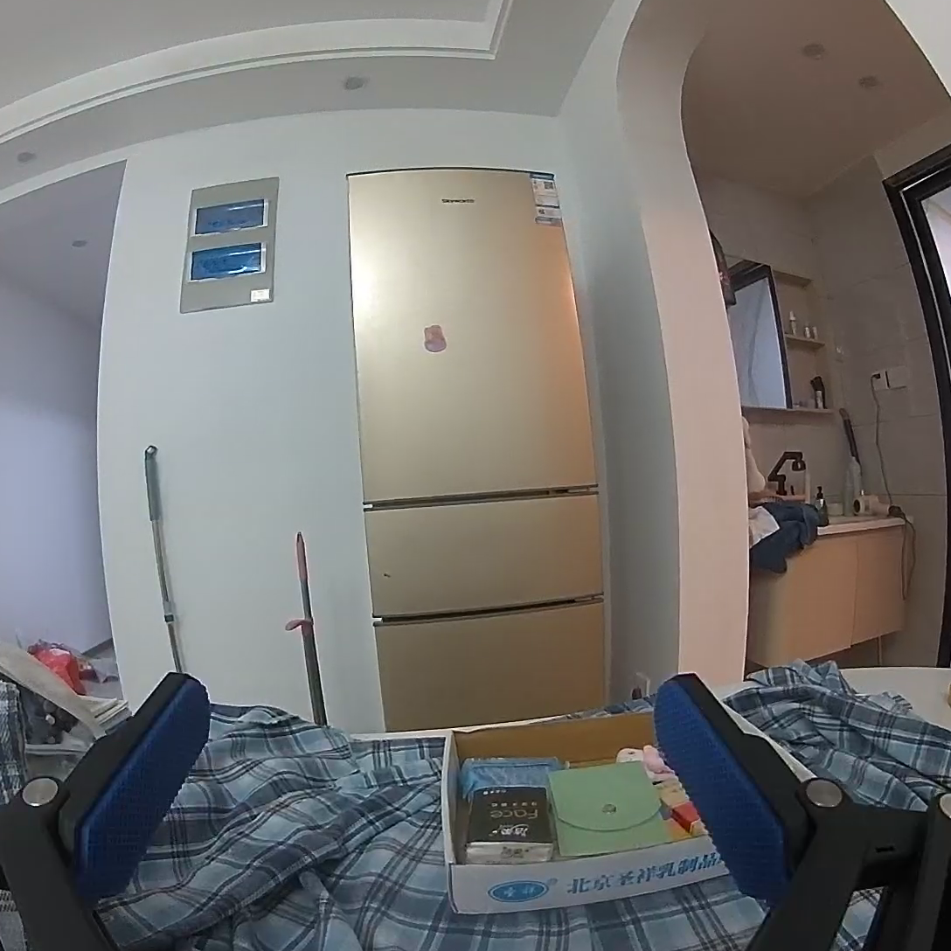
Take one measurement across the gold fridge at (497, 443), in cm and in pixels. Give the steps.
True size: about 51.4 cm
Edges: (361, 453), (591, 437)
Size in the image = sqrt((591 - 361)^2 + (453 - 437)^2) = 231 px
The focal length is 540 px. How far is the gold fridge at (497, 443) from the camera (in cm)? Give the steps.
Depth = focal length * true size / size in the image = 540 * 51.4 / 231 = 120.2 cm
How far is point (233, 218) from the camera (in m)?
1.575
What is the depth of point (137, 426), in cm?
157.5
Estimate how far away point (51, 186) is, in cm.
154.9
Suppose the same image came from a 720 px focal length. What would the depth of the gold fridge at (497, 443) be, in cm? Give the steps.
Depth = focal length * true size / size in the image = 720 * 51.4 / 231 = 160.2 cm
